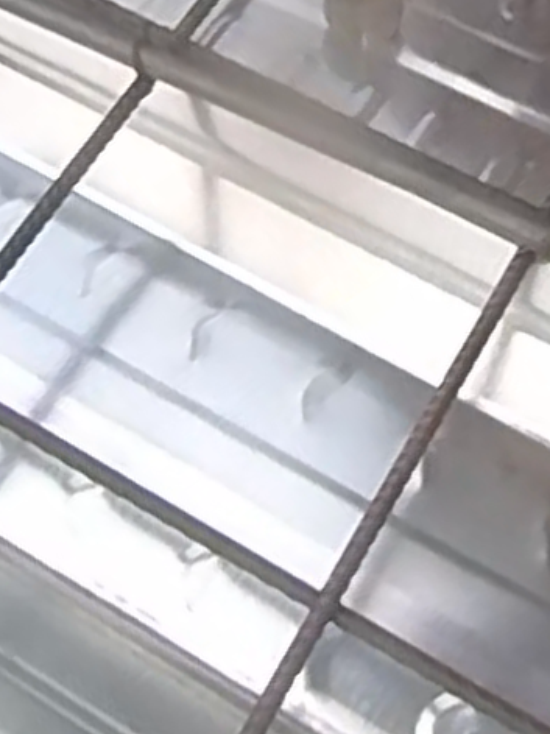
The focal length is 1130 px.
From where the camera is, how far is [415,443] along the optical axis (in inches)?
13.39

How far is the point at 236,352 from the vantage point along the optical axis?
0.410 metres

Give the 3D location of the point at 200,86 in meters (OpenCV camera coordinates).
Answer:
(-0.026, -0.096, 0.384)

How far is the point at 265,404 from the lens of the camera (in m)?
0.401

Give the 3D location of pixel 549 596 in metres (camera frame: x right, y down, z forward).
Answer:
(0.090, 0.075, 0.373)

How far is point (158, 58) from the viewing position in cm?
38.5

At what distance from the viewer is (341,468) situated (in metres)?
0.389

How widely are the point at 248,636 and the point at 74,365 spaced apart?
139 mm

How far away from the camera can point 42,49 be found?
431 millimetres

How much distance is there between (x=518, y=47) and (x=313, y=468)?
170mm

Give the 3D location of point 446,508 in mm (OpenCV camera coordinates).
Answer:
(59, 48, 388)

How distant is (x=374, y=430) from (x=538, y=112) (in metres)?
0.126

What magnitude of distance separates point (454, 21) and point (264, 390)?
0.509ft

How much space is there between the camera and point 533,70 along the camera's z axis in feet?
1.310

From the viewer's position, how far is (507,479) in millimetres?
392

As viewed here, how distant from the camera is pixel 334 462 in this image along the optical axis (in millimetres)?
390
